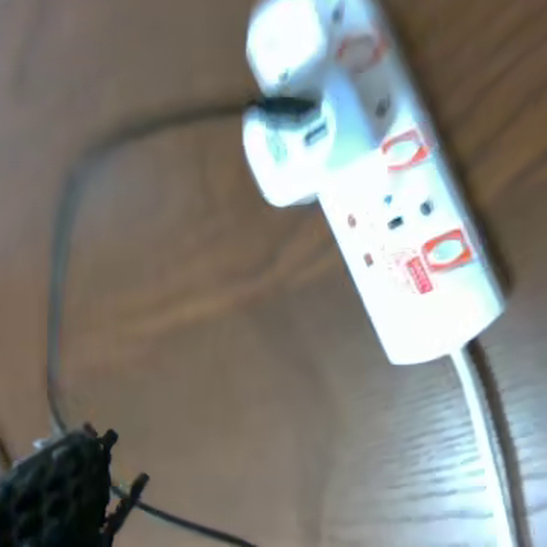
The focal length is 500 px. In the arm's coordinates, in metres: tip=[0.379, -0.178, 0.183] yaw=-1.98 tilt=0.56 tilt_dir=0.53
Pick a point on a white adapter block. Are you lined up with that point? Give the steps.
White adapter block: at (397, 215)
Where the gripper would land: (493, 304)
Error right in the image ≈ -0.048 m
Error up in the image ≈ 0.046 m
Image right, in the arm's axes = (cos(yaw), sin(yaw)) = (cos(-1.98), sin(-1.98)) = (-0.398, -0.917)
Image up, in the arm's axes = (-sin(yaw), cos(yaw)) = (0.917, -0.398)
Move = error right · image right + error up · image up = -0.048 · (-0.398, -0.917) + 0.046 · (0.917, -0.398) = (0.061, 0.026) m
Target = tip + move = (0.379, -0.178) + (0.061, 0.026) = (0.440, -0.152) m
Distance to move = √(0.061² + 0.026²) = 0.066 m
Lined up (within 0.02 m)? 0.066 ≥ 0.02, so no
